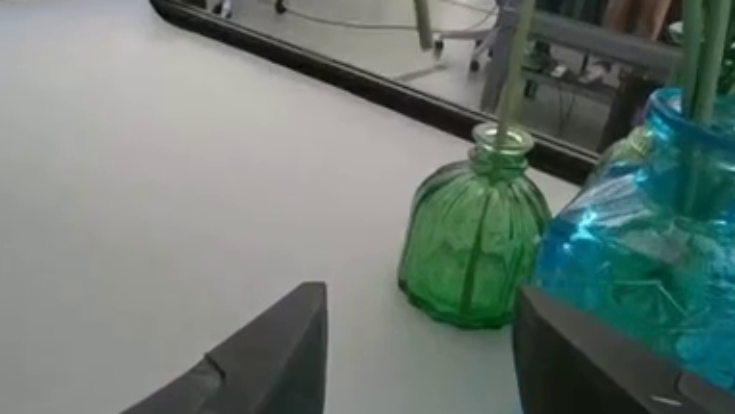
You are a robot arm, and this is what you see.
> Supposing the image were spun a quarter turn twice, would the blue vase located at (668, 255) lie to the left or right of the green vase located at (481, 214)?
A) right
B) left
B)
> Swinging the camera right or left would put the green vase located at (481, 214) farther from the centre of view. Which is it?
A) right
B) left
B)
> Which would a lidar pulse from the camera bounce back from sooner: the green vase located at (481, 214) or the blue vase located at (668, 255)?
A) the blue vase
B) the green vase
A)
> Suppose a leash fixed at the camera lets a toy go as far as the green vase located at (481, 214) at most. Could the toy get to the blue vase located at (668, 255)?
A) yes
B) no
A)
